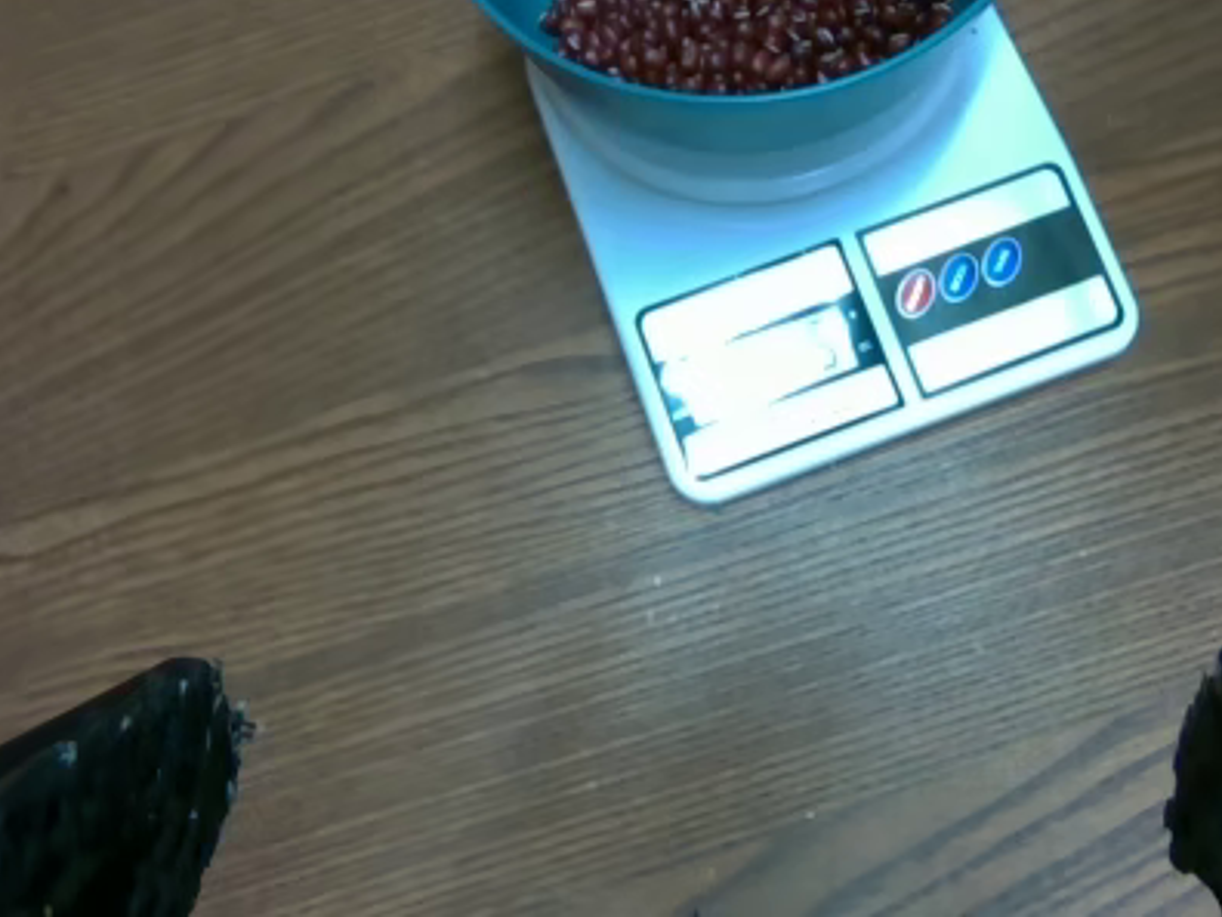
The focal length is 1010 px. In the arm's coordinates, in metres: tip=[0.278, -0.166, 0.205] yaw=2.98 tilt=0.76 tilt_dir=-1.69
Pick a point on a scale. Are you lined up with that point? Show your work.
Scale: pixel (859, 282)
Where the gripper would land if lowered straight down: (749, 692)
Gap right in the image ≈ 0.034 m
Gap up in the image ≈ 0.120 m
Image right, in the arm's axes = (cos(yaw), sin(yaw)) = (cos(2.98), sin(2.98)) = (-0.987, 0.161)
Image up, in the arm's axes = (-sin(yaw), cos(yaw)) = (-0.161, -0.987)
Move = gap right × image right + gap up × image up = 0.034 × (-0.987, 0.161) + 0.120 × (-0.161, -0.987) = (-0.053, -0.113) m
Goal = tip + move = (0.278, -0.166) + (-0.053, -0.113) = (0.225, -0.279) m
Distance to move = √((-0.053)² + (-0.113)²) = 0.125 m
Lined up (within 0.02 m)? 0.125 ≥ 0.02, so no
